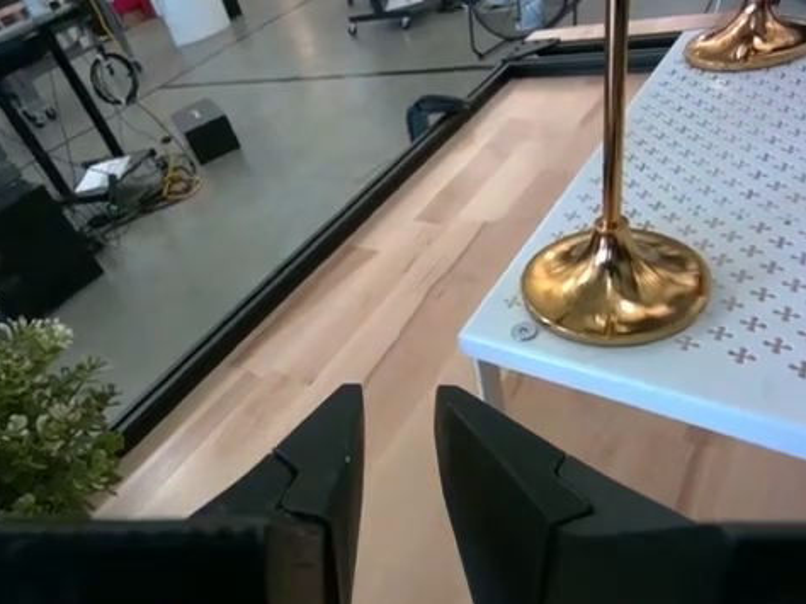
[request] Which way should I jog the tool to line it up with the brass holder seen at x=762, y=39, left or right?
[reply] right
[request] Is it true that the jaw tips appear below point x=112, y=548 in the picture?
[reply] no
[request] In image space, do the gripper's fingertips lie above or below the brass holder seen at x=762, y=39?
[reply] below
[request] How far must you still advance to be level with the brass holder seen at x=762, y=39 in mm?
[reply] about 253 millimetres
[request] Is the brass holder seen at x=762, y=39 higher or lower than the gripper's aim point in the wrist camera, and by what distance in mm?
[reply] up 95 millimetres
